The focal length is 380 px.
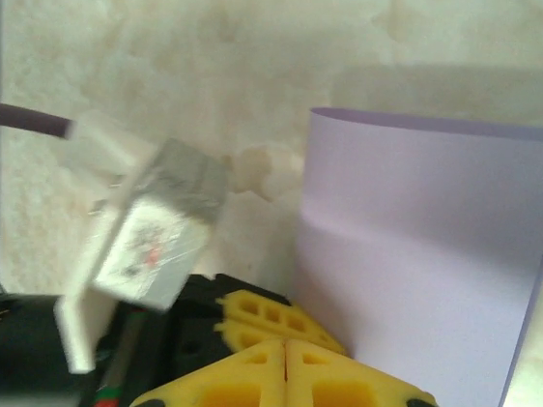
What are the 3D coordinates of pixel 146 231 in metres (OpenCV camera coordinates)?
(-0.035, 0.008, 0.106)

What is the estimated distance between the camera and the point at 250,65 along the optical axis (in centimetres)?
20.8

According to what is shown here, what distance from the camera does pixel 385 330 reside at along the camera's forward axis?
0.156 meters

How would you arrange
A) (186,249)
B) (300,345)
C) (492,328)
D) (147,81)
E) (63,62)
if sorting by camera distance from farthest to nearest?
(63,62) > (147,81) > (492,328) > (186,249) > (300,345)

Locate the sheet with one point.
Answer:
[426,251]

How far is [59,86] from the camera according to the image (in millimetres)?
397

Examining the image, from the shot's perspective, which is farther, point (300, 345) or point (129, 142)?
point (129, 142)

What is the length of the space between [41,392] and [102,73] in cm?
27.4

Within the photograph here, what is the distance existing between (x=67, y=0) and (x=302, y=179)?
1.119 ft

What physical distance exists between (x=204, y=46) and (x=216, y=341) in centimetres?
17.6

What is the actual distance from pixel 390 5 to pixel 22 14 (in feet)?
1.610

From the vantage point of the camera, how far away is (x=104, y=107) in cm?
32.9

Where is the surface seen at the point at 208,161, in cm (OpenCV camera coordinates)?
(-2.1, -1.4, 12.8)

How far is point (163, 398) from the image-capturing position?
0.209 feet

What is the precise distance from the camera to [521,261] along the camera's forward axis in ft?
0.406

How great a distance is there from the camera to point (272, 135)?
0.199 m

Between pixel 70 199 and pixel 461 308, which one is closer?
pixel 461 308

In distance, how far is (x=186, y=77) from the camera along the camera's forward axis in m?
0.247
